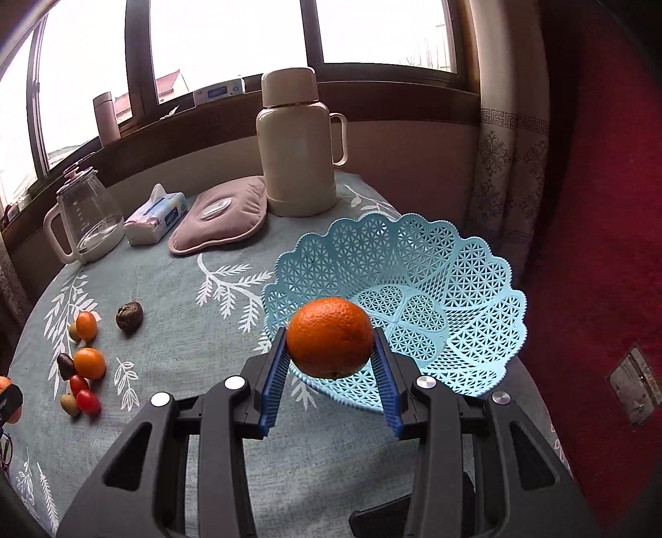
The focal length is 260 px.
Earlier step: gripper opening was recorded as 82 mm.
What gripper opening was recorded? 82 mm
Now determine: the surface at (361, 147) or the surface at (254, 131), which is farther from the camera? The surface at (361, 147)
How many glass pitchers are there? Just one
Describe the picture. A gripper holds an orange fruit by a light-blue lattice basket on a cloth-covered table near a window.
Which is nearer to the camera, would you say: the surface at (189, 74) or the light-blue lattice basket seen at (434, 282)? The light-blue lattice basket seen at (434, 282)
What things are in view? A gripper, an orange, a light-blue basket, small fruits, a glass pitcher, tissue packs, a pink cushion-like item, a cream jug and a curtain are in view.
